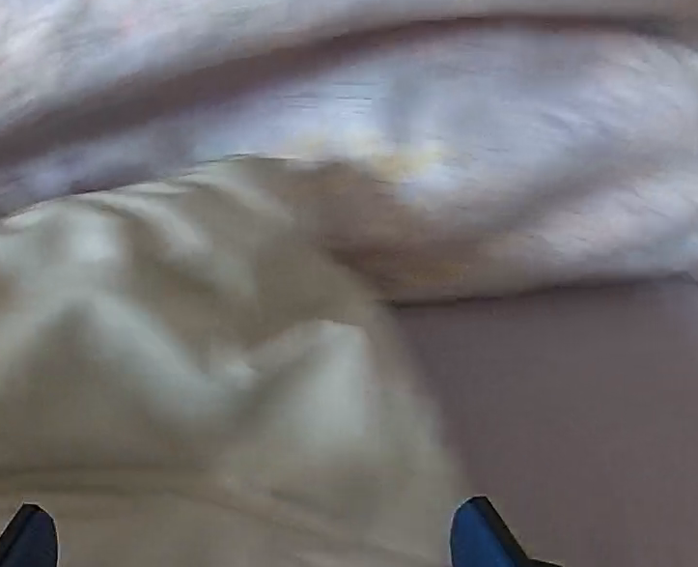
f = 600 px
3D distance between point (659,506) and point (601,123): 14.3 cm
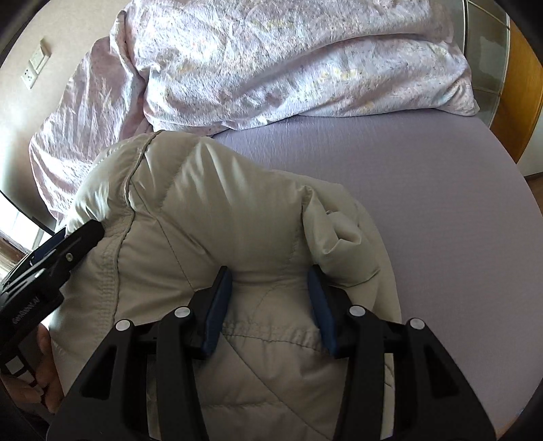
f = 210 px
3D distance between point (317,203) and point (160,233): 8.7 cm
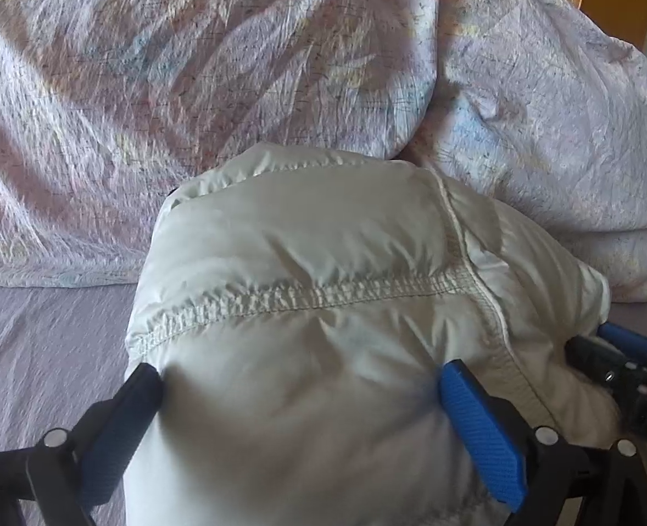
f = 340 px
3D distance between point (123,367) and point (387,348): 19.3 cm
